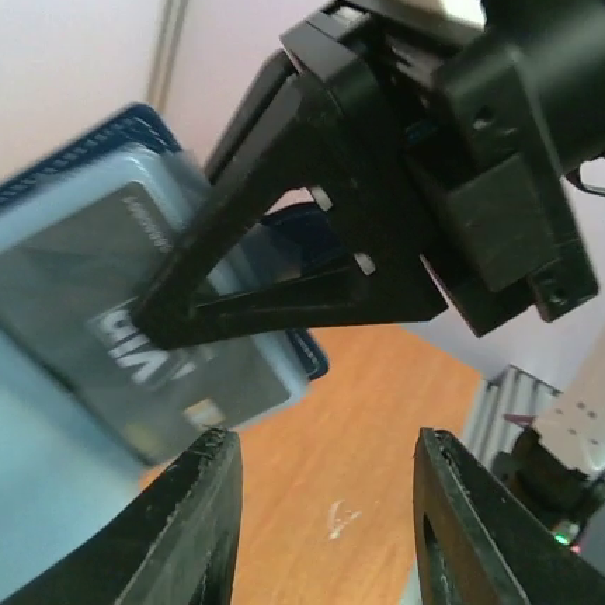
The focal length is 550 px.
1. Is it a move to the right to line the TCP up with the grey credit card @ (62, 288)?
no
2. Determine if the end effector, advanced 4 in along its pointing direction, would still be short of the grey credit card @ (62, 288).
no
